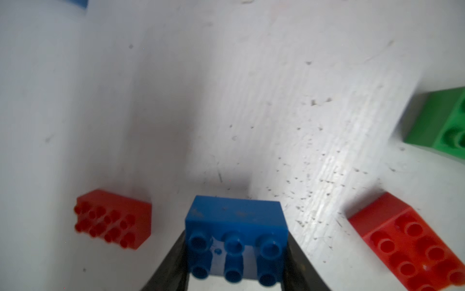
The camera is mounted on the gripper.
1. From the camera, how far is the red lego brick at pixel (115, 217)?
13.9 centimetres
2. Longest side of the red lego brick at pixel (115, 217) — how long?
6.9 centimetres
